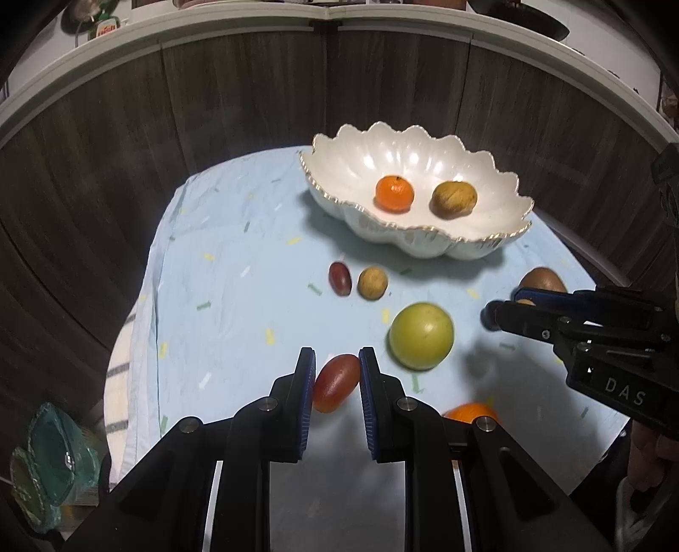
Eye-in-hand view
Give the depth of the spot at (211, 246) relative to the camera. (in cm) Around 25.9 centimeters
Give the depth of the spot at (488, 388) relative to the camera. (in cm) Around 17.0 centimeters
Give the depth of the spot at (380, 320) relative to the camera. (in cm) Around 21.3 centimeters
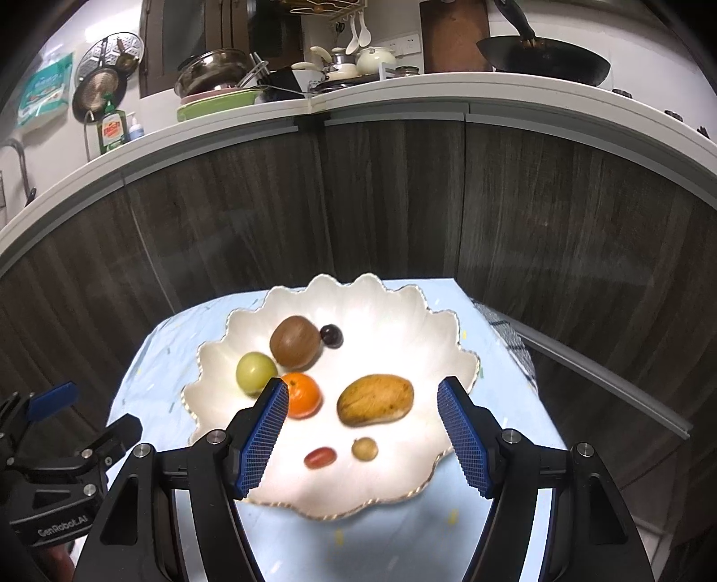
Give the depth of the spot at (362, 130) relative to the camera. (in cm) Around 45.7 centimeters
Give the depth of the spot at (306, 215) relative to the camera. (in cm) Around 64.5 centimeters
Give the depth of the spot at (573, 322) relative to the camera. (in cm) Around 33.3 centimeters
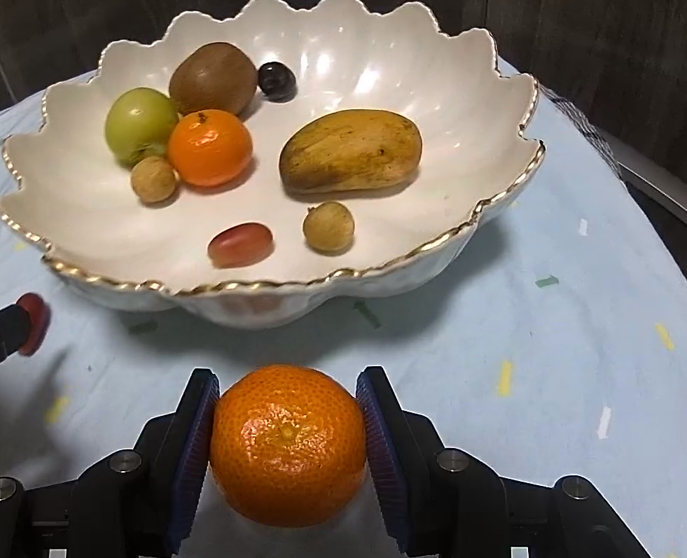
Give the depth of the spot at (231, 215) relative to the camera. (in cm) Around 21.6 centimeters
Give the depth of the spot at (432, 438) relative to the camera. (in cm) Around 8.7 centimeters
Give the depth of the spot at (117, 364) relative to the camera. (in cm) Around 16.9 centimeters
